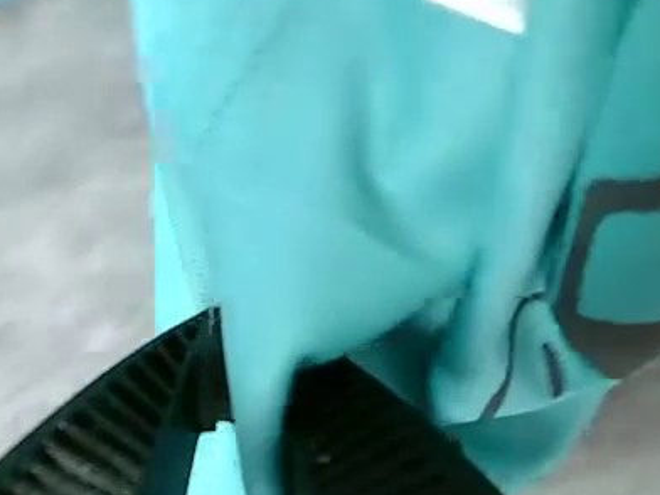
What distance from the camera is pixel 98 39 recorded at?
0.123m

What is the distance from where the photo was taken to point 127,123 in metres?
0.131

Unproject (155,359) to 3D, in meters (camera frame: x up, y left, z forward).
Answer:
(-0.017, 0.026, 0.115)

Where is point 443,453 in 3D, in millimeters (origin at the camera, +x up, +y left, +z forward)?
(-26, -14, 98)

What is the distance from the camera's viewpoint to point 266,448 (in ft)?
0.374

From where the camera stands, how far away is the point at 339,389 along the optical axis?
111mm

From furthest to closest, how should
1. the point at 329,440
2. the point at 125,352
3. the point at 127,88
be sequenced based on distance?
the point at 125,352, the point at 127,88, the point at 329,440

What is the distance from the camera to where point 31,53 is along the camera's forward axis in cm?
12.2

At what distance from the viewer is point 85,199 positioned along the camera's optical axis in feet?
0.451

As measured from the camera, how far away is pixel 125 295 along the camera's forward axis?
150 millimetres

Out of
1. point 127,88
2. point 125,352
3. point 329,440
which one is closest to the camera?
point 329,440

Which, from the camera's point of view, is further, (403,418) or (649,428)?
(649,428)

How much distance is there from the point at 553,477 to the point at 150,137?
0.117 meters

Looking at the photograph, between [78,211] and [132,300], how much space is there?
0.022m

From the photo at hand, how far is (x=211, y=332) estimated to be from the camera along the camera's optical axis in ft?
0.407

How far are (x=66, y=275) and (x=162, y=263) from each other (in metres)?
0.020

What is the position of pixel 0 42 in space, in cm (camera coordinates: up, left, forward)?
(3.3, 5.4, 12.0)

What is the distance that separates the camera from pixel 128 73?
127 millimetres

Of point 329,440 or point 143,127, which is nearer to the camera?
point 329,440

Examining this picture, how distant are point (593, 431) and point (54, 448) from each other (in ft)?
0.393

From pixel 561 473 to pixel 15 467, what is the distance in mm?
127

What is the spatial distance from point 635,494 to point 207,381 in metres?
0.116
